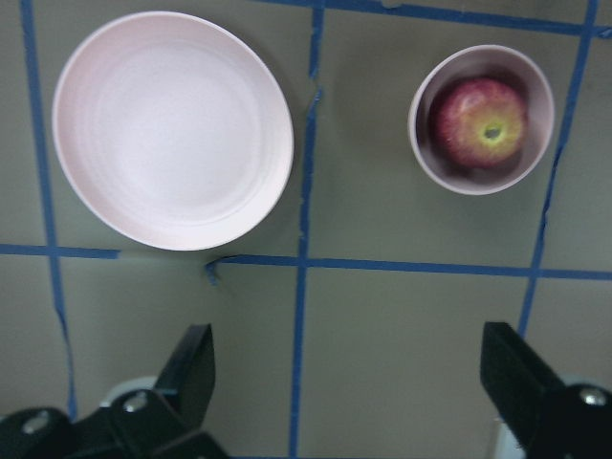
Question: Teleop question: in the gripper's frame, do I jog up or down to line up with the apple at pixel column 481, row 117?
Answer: You'd move up.

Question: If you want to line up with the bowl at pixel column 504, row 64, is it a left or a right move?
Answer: Right for the bowl at pixel column 504, row 64.

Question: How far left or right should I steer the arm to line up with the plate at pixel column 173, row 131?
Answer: That's 14.2 centimetres to the left.

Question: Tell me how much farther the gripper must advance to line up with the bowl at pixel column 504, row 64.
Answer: That'd be 24.2 centimetres.

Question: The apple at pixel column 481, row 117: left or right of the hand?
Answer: For the apple at pixel column 481, row 117, it's right.

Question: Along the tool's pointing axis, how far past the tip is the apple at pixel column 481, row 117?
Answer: About 21.8 centimetres, forward only.

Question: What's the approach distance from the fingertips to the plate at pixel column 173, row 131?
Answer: Roughly 25.5 centimetres ahead of the tips.

